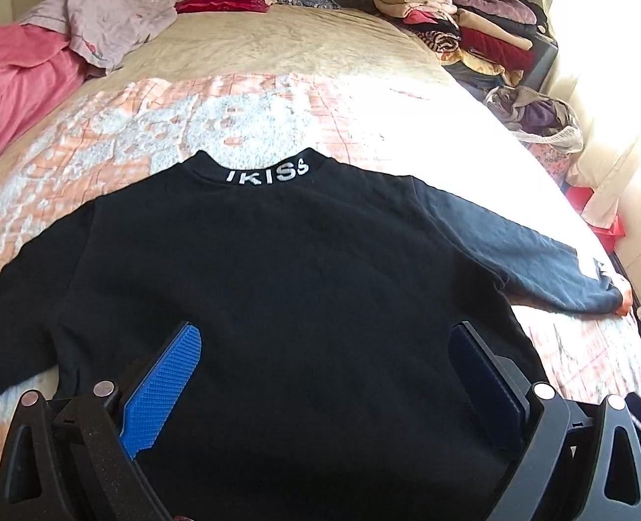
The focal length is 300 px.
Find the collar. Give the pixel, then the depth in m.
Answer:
[268, 174], 0.307 m

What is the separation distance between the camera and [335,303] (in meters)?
0.238

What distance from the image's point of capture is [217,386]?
0.588ft

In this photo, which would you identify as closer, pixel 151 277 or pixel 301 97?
pixel 151 277

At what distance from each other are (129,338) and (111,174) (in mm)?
223

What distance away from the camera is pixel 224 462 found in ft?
0.473

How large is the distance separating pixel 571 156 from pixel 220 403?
5.356 ft

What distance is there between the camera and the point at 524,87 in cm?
113.7

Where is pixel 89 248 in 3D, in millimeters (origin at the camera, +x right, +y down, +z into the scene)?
(-209, -8, 217)

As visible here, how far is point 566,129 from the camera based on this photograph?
38.92 inches

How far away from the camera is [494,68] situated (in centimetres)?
121.2

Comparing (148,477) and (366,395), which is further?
(366,395)

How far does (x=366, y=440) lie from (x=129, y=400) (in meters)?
0.148

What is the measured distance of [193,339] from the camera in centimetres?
10.7

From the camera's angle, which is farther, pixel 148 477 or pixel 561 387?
pixel 561 387

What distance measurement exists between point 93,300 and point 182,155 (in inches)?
8.24

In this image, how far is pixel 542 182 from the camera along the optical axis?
0.450 m

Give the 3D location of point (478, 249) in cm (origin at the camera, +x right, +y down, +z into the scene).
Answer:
(17.1, -1.0, 29.8)
